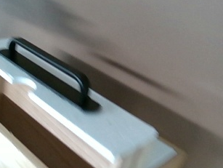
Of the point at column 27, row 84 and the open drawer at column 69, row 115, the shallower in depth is the open drawer at column 69, row 115.
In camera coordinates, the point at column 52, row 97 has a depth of 31.6 centimetres.
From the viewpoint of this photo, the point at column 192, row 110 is 39.8 centimetres away.
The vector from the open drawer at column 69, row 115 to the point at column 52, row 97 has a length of 3.8 centimetres.
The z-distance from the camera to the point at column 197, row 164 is 41.0 centimetres.
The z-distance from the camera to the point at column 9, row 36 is 68.2 centimetres.
